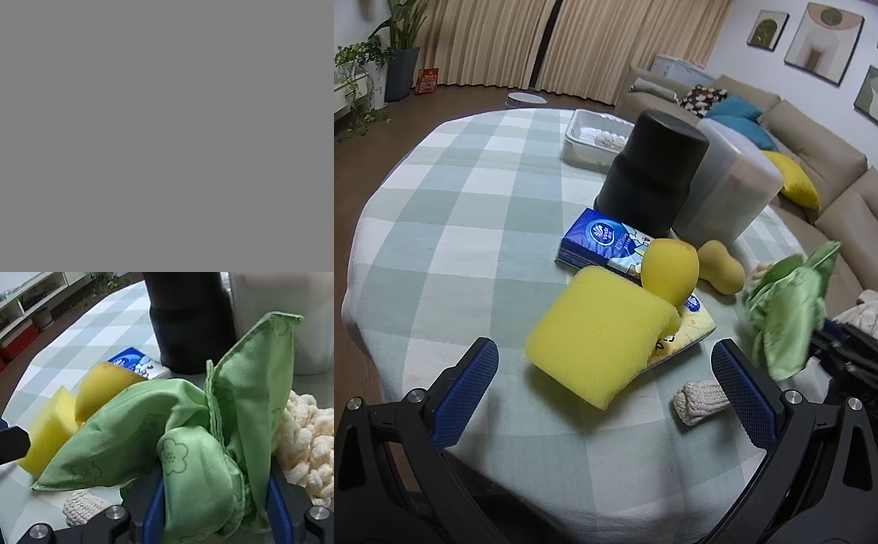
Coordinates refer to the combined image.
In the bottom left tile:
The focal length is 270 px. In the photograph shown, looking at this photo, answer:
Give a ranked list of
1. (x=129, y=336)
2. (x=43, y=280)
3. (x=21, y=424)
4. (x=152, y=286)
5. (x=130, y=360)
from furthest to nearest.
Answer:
(x=43, y=280), (x=129, y=336), (x=21, y=424), (x=130, y=360), (x=152, y=286)

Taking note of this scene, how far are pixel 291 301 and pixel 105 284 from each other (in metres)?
2.459

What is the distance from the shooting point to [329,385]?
19.4cm

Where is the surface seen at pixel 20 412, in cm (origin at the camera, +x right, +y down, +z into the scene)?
(-18.8, 0.8, 30.3)

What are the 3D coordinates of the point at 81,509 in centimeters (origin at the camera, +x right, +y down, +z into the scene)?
(-5.7, 6.4, 15.7)

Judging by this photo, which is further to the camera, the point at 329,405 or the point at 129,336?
the point at 129,336

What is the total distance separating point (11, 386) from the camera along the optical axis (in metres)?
1.455

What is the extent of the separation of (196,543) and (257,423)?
9.1 centimetres

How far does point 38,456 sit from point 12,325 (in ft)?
6.182

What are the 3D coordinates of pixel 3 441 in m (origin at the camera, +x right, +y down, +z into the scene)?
(-0.095, 0.020, 0.131)

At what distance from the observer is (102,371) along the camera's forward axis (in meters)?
0.185

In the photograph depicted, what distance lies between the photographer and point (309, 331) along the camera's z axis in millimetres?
175

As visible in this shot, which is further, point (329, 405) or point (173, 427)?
point (329, 405)

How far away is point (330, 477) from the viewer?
0.112 metres

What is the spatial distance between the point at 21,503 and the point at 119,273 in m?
2.646

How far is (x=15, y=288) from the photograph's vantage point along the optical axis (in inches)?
67.39

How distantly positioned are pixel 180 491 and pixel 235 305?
6.45 inches

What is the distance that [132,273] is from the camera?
7.898 feet

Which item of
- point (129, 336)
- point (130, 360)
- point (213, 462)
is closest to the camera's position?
point (213, 462)

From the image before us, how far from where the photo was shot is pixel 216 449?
0.096 meters

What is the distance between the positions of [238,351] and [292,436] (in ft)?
0.150

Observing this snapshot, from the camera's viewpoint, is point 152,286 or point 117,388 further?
point 152,286

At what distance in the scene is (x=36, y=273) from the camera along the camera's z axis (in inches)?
76.00
